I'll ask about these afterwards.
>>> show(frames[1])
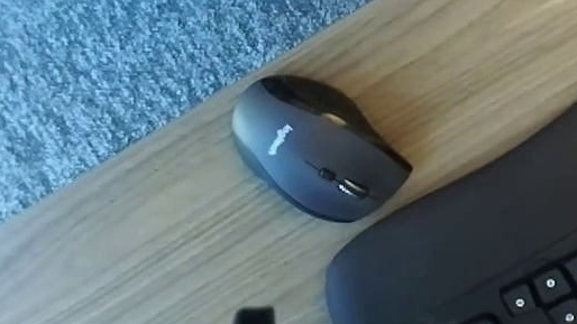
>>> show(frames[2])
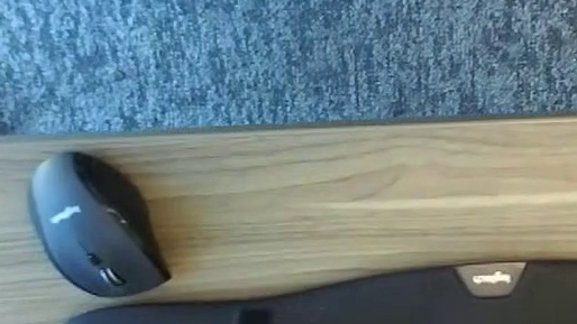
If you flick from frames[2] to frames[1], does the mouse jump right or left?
Right
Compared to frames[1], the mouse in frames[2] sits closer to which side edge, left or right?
Left
